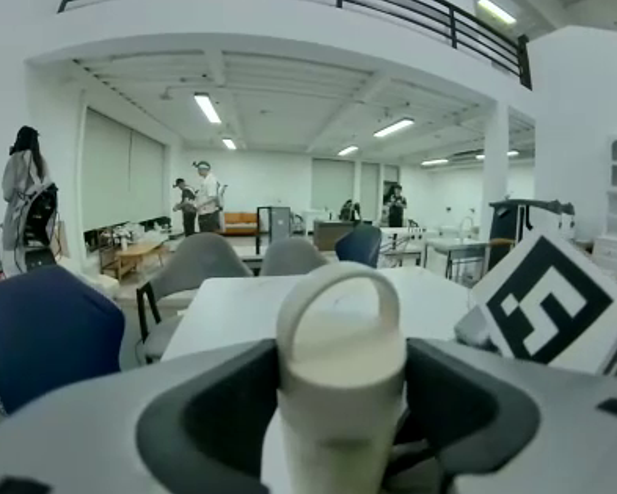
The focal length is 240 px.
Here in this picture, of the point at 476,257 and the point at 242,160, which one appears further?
the point at 242,160

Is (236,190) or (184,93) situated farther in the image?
(236,190)

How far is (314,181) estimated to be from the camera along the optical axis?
5.625m

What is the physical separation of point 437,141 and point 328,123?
98.48 inches

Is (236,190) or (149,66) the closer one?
(149,66)

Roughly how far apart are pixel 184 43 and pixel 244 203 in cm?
421.4

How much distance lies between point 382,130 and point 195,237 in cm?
389.4

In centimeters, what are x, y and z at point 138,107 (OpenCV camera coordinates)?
(-320.1, -245.3, 350.8)

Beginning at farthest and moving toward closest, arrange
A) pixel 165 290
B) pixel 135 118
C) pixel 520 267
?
pixel 135 118 → pixel 165 290 → pixel 520 267

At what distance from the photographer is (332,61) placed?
1.919 meters

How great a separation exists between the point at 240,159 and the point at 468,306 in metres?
5.833

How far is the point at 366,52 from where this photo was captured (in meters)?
1.686

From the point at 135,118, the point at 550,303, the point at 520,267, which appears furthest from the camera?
the point at 135,118

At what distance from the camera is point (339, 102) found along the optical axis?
3365mm

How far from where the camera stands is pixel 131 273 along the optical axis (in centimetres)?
341.8

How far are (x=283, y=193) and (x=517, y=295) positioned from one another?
232.89 inches

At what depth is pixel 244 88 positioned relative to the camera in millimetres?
2880

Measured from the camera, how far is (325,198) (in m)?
5.761

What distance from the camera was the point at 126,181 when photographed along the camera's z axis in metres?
3.853

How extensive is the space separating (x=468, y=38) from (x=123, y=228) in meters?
5.956

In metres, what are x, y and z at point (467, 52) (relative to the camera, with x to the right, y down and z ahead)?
(1.974, -2.508, 2.023)

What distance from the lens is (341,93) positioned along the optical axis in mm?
3057

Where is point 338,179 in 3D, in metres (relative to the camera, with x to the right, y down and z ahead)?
(0.725, -1.688, 5.696)
